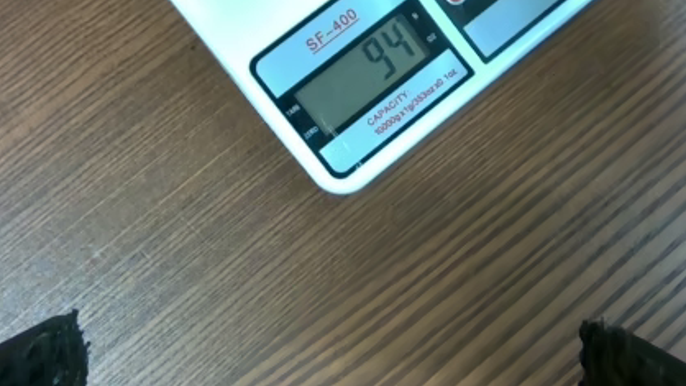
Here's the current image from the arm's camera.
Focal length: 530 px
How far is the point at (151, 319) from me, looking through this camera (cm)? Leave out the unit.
20.8
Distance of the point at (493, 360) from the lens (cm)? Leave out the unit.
21.3
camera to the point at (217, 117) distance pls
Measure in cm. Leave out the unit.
21.4
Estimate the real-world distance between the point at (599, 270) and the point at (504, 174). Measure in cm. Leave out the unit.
5.4
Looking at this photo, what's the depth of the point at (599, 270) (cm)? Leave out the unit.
21.6
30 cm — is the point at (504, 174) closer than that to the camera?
Yes
